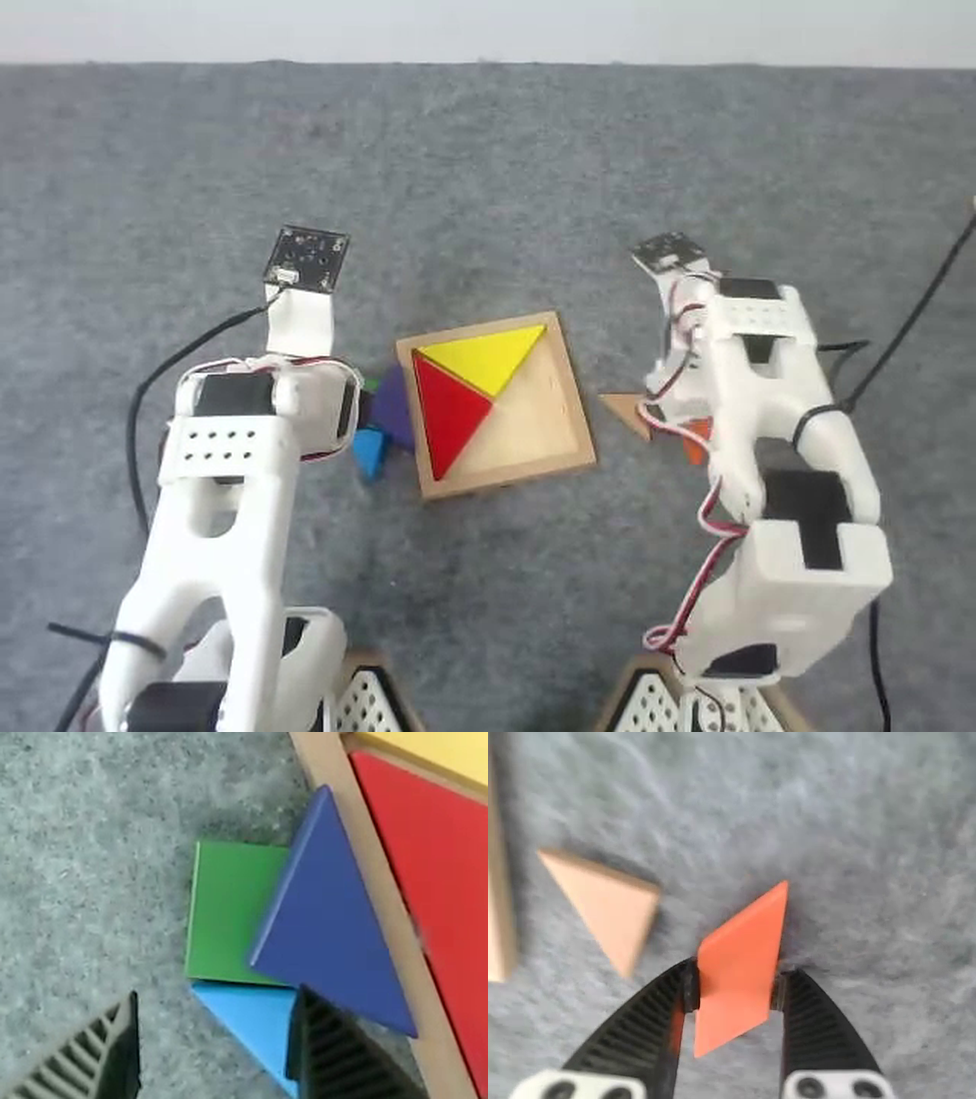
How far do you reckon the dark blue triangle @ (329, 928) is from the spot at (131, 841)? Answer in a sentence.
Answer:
The spot at (131, 841) lies at a distance from the dark blue triangle @ (329, 928) of about 5.9 cm.
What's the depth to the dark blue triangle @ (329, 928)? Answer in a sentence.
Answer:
The distance between the lens and the dark blue triangle @ (329, 928) is 15.2 cm.
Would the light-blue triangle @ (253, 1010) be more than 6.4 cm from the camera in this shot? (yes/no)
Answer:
Yes.
